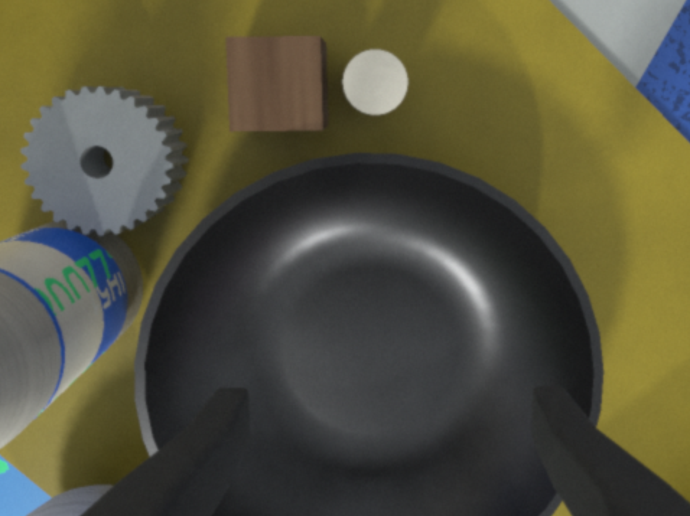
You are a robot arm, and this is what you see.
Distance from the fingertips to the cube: 96mm.
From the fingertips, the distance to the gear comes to 121mm.
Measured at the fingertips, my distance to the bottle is 89mm.
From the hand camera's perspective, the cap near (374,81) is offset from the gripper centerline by 82mm up.
